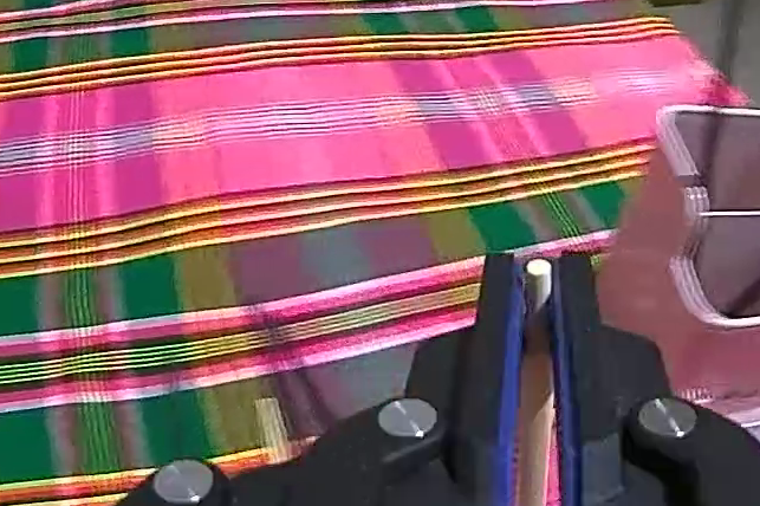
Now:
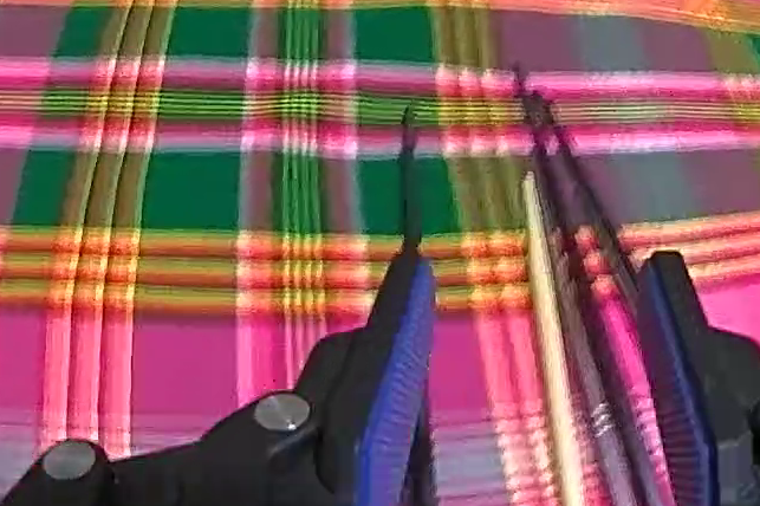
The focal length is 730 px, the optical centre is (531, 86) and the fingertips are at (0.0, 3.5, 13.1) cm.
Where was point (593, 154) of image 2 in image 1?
[324, 365]
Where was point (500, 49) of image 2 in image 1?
[239, 282]
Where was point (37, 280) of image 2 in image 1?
out of view
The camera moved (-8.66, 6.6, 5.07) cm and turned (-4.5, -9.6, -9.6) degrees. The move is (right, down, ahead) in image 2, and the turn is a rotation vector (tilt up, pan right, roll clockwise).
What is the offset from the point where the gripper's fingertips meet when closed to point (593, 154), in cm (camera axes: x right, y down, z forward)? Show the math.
Same point in image 1: (324, 365)
Lens distortion: too large to triangulate
Depth by eye ~ 29.0 cm
Right of the camera = (x - centre x) * depth / focal length = (593 - 531) * 29.0 / 730 = 2.5 cm
Down from the camera = (y - centre y) * depth / focal length = (154 - 86) * 29.0 / 730 = 2.7 cm
Offset = (right, down, depth) - fingertips = (2.5, 2.7, 29.0) - (0.0, 3.5, 13.1) = (2.5, -0.8, 15.9) cm
Is that point where the fingertips would close? no
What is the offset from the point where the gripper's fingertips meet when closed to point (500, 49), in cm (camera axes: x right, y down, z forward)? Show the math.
Same point in image 1: (239, 282)
Lens distortion: too large to triangulate
Depth by eye ~ 31.3 cm
Right of the camera = (x - centre x) * depth / focal length = (500 - 531) * 31.3 / 730 = -1.3 cm
Down from the camera = (y - centre y) * depth / focal length = (49 - 86) * 31.3 / 730 = -1.6 cm
Offset = (right, down, depth) - fingertips = (-1.3, -1.6, 31.3) - (0.0, 3.5, 13.1) = (-1.3, -5.1, 18.2) cm
Is that point where the fingertips would close? no
